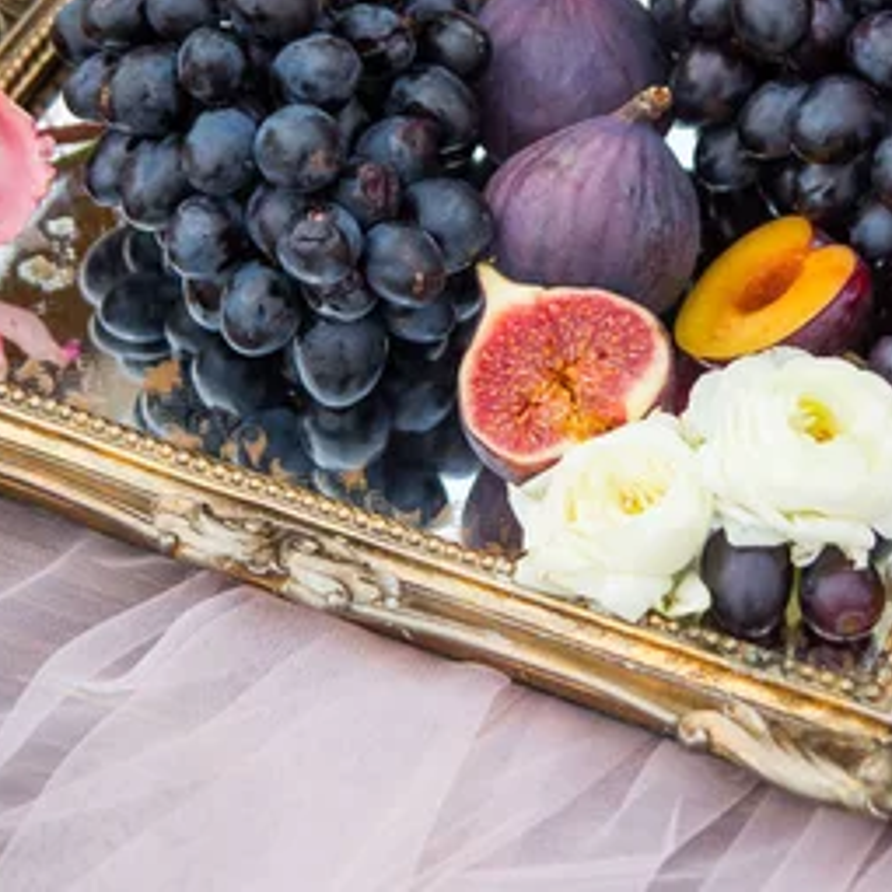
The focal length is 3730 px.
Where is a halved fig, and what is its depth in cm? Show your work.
Pixel: (557, 372)
Edge pixels: (463, 414), (659, 323)
Size in the image = √((659 − 463)² + (414 − 323)²) = 216 px
Physical size ≈ 5.0 cm
Distance from the camera = focal length × physical size / size in the image = 3730 × 5.0 / 216 = 86.3 cm
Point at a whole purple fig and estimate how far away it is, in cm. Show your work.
Pixel: (599, 208)
Edge pixels: (491, 211), (697, 208)
Size in the image = √((697 − 491)² + (211 − 208)²) = 206 px
Physical size ≈ 4.8 cm
Distance from the camera = focal length × physical size / size in the image = 3730 × 4.8 / 206 = 86.9 cm
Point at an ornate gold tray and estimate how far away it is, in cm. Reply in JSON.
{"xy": [470, 596], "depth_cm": 84.7}
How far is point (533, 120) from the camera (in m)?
0.912
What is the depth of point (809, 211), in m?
0.880
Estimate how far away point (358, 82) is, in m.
0.886
